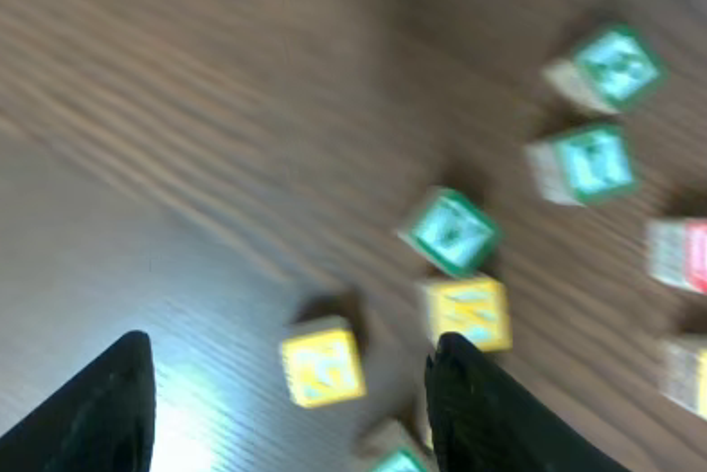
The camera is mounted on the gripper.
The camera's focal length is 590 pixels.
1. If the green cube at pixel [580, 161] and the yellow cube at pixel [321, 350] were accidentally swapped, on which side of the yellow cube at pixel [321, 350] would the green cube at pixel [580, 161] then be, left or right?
left
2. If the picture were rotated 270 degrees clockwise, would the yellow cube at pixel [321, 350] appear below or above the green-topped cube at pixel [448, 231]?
below
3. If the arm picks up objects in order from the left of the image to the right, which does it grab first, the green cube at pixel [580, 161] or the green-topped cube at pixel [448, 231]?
the green-topped cube
